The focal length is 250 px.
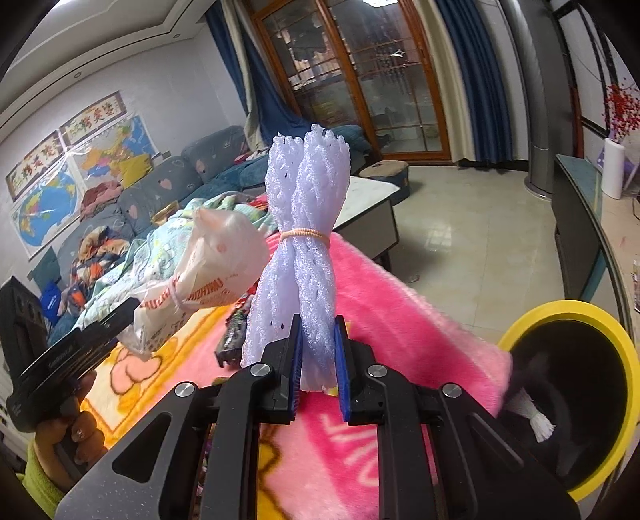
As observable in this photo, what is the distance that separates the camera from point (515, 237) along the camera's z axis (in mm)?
949

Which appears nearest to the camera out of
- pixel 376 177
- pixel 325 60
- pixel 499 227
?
pixel 499 227

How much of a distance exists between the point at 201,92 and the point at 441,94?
2.95 m

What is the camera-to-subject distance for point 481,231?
1077 mm

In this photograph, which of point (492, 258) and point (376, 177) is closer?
point (492, 258)

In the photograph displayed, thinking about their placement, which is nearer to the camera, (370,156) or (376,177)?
(376,177)

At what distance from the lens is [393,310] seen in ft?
0.85

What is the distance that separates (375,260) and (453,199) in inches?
34.31

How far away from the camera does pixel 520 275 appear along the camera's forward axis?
788mm

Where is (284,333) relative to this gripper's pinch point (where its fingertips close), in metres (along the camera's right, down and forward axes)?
(-0.018, -0.002, -0.014)

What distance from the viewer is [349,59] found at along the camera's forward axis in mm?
1701

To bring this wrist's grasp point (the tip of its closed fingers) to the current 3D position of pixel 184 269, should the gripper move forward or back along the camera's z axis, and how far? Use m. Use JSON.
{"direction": "forward", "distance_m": 0.021}

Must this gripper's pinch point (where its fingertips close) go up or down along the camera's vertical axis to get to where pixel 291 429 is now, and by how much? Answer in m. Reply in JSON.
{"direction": "down", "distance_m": 0.117}

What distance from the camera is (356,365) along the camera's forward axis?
0.263 ft

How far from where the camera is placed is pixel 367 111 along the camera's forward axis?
2033 mm

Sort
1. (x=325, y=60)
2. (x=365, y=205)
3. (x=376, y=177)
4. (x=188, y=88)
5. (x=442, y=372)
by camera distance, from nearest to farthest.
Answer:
(x=442, y=372)
(x=365, y=205)
(x=376, y=177)
(x=325, y=60)
(x=188, y=88)

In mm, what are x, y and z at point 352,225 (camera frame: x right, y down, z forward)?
(114, -125, 809)

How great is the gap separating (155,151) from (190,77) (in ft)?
3.90

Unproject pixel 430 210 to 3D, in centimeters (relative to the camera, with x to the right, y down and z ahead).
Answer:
(69.4, -32.5, 138.5)

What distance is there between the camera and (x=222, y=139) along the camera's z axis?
2.58m

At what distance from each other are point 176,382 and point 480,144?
2.06 meters

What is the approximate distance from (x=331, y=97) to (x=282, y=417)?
2.73 metres

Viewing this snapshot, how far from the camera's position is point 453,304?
84.0 cm

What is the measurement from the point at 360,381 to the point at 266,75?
286.0cm

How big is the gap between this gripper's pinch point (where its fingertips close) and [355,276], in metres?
0.20

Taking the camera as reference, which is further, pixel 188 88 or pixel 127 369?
pixel 188 88

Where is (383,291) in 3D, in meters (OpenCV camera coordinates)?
(0.079, 0.035, 0.286)
